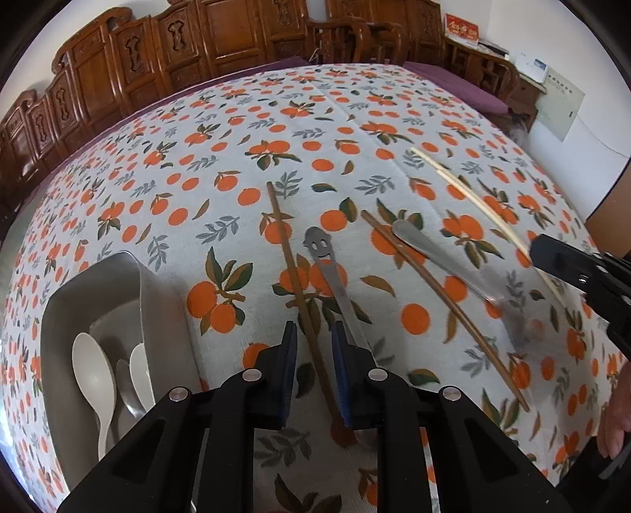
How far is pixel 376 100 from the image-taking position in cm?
30.7

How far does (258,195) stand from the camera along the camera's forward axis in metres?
0.202

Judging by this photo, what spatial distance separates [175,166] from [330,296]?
0.791 ft

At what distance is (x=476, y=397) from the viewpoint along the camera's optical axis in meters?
0.116

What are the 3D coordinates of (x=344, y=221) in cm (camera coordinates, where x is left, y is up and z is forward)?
(-2.3, 3.7, 18.5)

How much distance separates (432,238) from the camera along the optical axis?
0.176 metres

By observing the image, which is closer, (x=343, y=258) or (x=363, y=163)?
(x=343, y=258)

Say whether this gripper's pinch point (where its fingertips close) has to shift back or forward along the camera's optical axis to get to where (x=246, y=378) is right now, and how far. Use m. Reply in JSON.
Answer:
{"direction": "back", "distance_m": 0.054}

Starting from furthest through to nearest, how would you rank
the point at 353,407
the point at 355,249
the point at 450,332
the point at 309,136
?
1. the point at 309,136
2. the point at 355,249
3. the point at 450,332
4. the point at 353,407

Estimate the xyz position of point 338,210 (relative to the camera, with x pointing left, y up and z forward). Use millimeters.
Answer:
(-18, 47, 190)

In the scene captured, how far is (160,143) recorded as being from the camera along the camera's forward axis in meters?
0.277

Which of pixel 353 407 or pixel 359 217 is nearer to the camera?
pixel 353 407

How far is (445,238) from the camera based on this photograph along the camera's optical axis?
0.576 ft

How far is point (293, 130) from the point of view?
0.839 feet

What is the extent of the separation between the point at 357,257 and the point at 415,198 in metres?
0.085

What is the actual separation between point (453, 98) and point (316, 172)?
1.345 ft

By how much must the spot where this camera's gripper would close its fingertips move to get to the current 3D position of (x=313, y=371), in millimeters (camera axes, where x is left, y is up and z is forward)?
(1, -25, 3)

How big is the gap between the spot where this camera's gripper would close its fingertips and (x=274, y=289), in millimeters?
44

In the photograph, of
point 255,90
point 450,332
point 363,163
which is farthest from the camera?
point 255,90

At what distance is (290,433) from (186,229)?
0.581 feet

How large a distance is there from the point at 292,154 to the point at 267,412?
0.231m

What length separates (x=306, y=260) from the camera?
169mm

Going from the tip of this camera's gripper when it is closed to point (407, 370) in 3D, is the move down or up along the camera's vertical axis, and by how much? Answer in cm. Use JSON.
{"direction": "down", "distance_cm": 2.7}

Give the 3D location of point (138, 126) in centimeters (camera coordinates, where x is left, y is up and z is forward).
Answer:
(36.8, 29.5, 33.8)

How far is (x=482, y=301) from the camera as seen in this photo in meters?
0.149

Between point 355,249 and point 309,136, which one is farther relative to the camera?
point 309,136

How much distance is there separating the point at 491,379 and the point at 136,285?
10.03 inches
